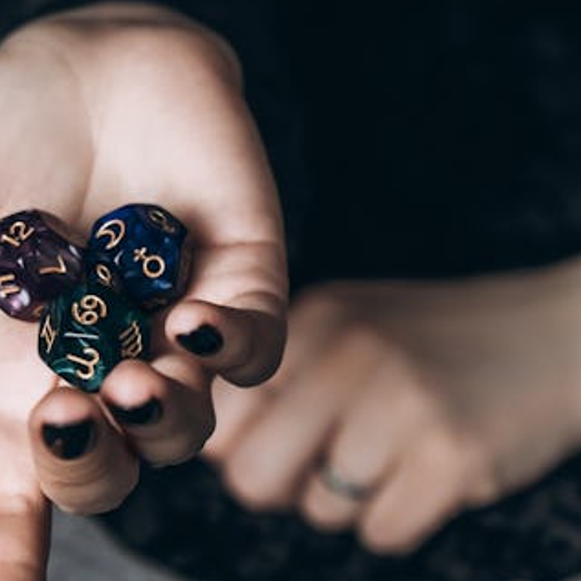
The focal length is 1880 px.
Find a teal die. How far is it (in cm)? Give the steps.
Location: (90, 332)
Edges: (46, 363), (132, 305)
Size in pixels = sqrt((132 - 46)^2 + (363 - 305)^2) = 104 px
Actual size: about 1.7 cm
Distance from the camera = focal length * actual size / size in pixels = 1880 * 1.7 / 104 = 30.7 cm
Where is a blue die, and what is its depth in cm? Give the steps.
Location: (142, 253)
Edges: (107, 213), (178, 295)
Size in pixels = sqrt((178 - 107)^2 + (295 - 213)^2) = 108 px
Actual size: about 1.9 cm
Distance from the camera = focal length * actual size / size in pixels = 1880 * 1.9 / 108 = 33.1 cm
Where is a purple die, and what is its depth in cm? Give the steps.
Location: (28, 264)
Edges: (15, 317), (39, 211)
Size in pixels = sqrt((39 - 15)^2 + (317 - 211)^2) = 109 px
Actual size: about 1.8 cm
Distance from the camera = focal length * actual size / size in pixels = 1880 * 1.8 / 109 = 31.0 cm
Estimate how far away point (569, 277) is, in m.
0.42
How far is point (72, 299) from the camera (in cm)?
32.1
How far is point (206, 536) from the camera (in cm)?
38.4
